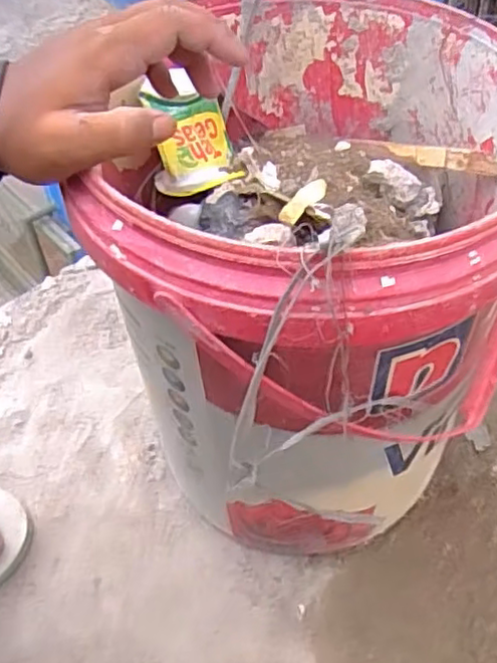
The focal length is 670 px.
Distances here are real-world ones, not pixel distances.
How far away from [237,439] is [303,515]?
0.673 feet

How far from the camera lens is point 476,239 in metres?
0.307

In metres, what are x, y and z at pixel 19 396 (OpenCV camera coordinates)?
(-0.225, 0.059, 0.703)

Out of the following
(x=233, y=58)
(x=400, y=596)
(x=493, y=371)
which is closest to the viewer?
(x=233, y=58)

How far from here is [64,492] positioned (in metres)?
0.644

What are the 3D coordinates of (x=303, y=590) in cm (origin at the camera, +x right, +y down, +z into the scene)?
(4.7, 20.6, 58.3)

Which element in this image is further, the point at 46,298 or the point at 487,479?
the point at 46,298

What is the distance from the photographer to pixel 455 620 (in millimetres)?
558

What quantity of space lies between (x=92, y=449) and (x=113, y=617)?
14.8cm

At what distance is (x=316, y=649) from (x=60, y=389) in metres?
0.340

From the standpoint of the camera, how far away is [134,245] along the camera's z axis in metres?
0.337

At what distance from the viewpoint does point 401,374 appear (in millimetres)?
384

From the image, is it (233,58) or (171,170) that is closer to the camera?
(233,58)

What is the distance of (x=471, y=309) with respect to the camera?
1.090ft

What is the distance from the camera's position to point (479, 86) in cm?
46.0

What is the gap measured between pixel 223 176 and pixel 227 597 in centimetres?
34.2

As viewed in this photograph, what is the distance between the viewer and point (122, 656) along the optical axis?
0.568 meters

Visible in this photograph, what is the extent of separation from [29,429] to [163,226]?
0.425 meters

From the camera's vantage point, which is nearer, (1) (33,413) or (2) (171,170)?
(2) (171,170)

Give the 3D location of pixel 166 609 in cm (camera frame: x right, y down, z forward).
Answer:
(-6.3, 21.7, 58.6)

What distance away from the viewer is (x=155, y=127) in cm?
33.6

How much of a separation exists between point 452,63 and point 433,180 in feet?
0.311

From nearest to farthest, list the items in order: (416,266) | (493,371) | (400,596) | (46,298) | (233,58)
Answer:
(416,266) < (233,58) < (493,371) < (400,596) < (46,298)
